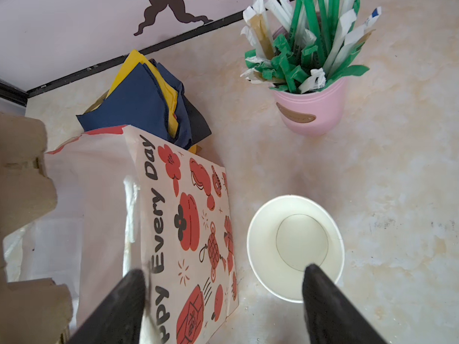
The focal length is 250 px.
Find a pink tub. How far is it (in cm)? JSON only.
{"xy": [310, 112], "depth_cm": 32.7}
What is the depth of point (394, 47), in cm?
41.1
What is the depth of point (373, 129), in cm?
39.0
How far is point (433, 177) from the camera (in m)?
0.347
